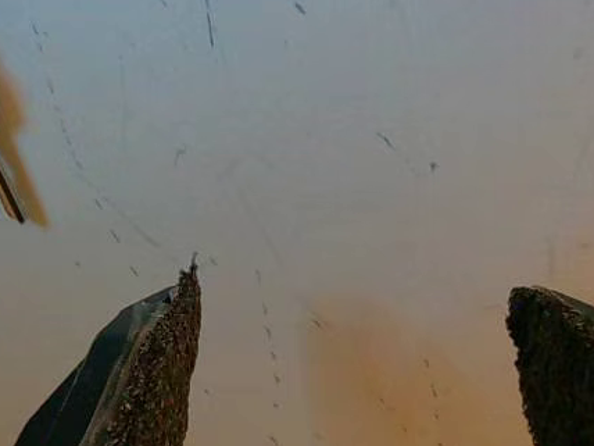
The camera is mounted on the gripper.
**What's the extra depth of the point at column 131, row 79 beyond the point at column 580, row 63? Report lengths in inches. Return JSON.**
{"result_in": 1.0}

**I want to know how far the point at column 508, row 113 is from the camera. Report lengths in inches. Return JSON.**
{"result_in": 5.0}

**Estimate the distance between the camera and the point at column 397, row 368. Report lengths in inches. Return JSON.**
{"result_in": 6.3}

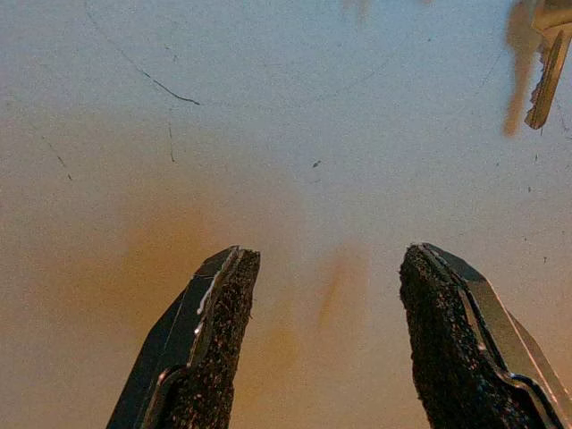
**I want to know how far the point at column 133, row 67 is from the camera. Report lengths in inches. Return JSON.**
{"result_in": 4.0}

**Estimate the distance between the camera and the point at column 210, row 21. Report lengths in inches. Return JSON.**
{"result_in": 4.0}

